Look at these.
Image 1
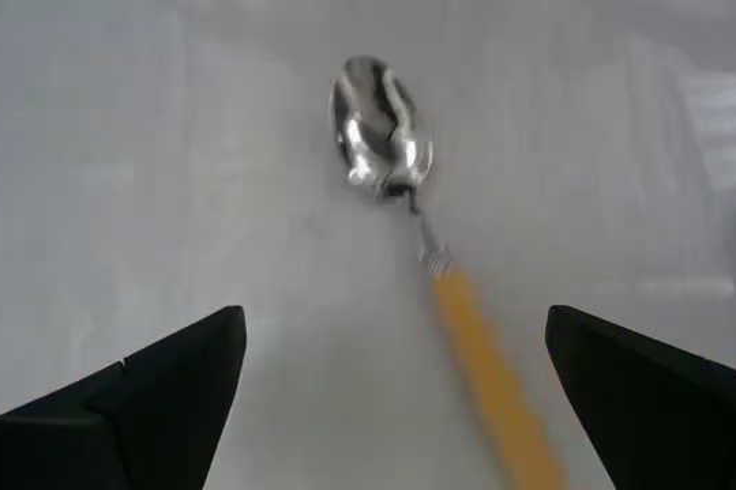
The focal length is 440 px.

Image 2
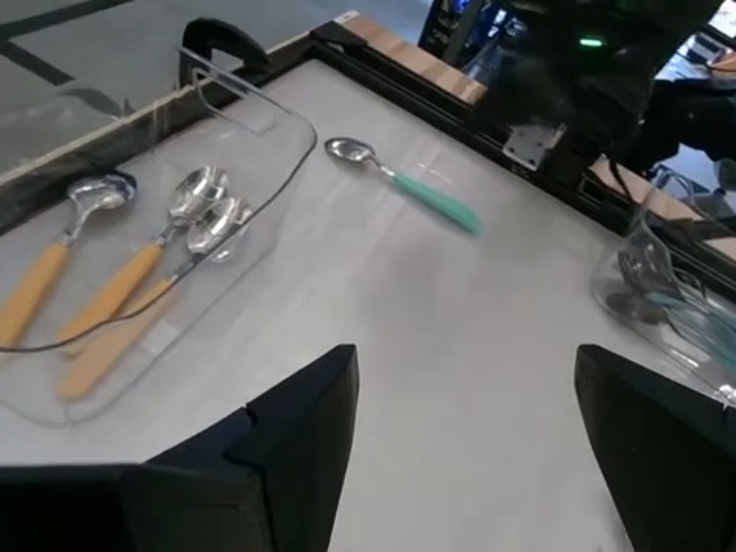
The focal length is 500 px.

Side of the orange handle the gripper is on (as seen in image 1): left
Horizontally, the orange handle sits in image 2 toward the left.
